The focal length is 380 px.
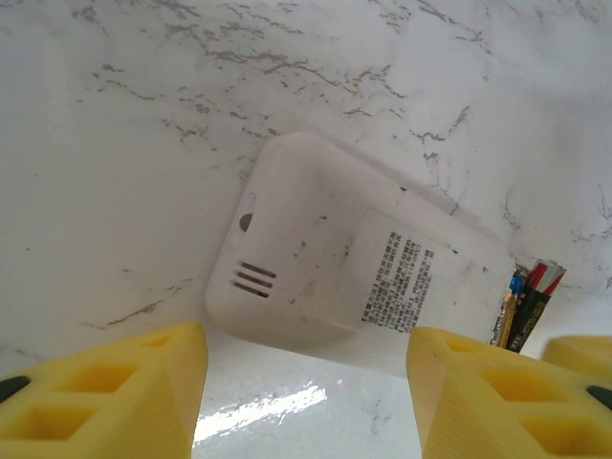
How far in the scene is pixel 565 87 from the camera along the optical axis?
168 mm

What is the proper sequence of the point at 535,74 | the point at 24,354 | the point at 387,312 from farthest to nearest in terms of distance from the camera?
the point at 535,74 → the point at 387,312 → the point at 24,354

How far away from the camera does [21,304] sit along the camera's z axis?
78 mm

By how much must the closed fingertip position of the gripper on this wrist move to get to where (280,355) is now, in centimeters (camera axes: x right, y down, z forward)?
(-0.8, 0.8, 1.4)

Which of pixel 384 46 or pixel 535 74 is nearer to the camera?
pixel 384 46

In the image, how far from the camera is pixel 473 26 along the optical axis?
137 mm

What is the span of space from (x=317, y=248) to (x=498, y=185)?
9.8 cm

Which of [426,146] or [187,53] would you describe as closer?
[187,53]

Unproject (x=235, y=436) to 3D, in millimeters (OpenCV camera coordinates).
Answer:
(-19, 59, 105)

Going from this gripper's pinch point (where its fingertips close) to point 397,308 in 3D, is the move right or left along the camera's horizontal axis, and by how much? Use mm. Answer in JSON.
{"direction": "right", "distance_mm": 25}

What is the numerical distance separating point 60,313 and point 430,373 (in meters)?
0.081

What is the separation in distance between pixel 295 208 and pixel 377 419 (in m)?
0.086

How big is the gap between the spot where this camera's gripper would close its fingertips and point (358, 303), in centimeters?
1.7

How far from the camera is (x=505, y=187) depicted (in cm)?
15.3

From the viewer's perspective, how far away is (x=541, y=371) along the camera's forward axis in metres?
0.068

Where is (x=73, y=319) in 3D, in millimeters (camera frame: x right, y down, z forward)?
(-52, 21, 83)

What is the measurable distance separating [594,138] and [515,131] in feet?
0.212

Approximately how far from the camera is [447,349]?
7.6 centimetres

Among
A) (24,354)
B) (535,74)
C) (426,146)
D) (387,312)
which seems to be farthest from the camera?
(535,74)

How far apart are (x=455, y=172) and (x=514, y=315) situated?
0.058m

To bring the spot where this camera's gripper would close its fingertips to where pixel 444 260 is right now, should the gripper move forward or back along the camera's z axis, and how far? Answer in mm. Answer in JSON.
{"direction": "forward", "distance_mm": 18}

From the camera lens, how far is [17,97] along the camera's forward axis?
0.075m

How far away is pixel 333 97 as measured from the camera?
0.363 feet

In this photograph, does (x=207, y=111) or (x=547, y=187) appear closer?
(x=207, y=111)

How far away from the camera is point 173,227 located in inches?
3.62

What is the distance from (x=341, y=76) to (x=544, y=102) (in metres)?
0.106

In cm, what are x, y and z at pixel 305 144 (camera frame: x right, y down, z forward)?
(0.0, -2.1, 9.5)
